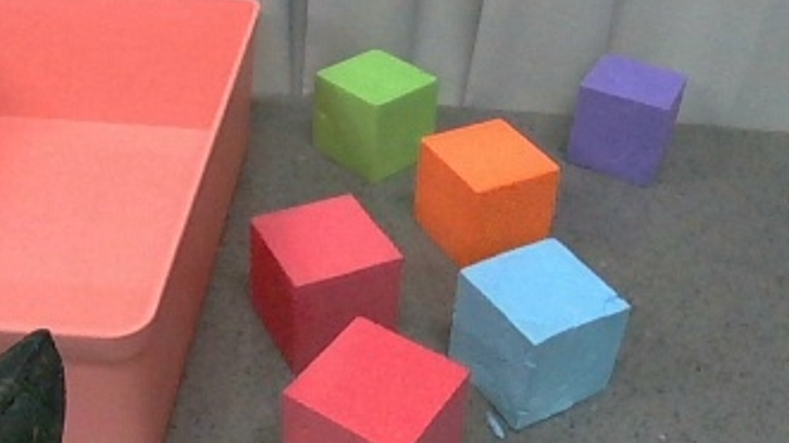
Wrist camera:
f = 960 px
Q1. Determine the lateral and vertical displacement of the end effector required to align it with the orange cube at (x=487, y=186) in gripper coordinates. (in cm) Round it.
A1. 6 cm to the right, then 20 cm down.

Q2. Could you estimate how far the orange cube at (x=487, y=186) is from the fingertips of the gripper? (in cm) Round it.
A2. About 44 cm.

